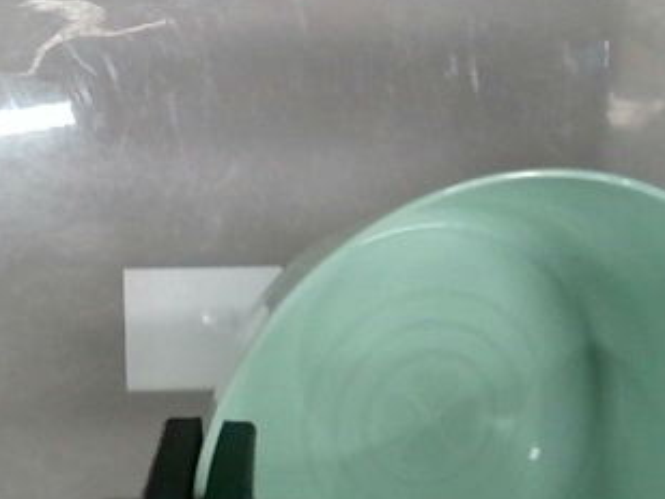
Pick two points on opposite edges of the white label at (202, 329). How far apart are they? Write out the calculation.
Real size ≈ 3.6 cm
Endpoints: (202, 267), (202, 390)
Size in pixels = 390 − 267 = 123 px
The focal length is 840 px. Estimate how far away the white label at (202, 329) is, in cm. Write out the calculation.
Depth = focal length × real size / size in pixels = 840 × 3.6 / 123 = 24.6 cm
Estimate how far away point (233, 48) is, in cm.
23.1
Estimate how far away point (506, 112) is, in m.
0.237
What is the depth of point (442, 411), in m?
0.202
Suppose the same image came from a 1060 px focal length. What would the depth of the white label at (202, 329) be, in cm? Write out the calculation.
Depth = focal length × real size / size in pixels = 1060 × 3.6 / 123 = 31.0 cm
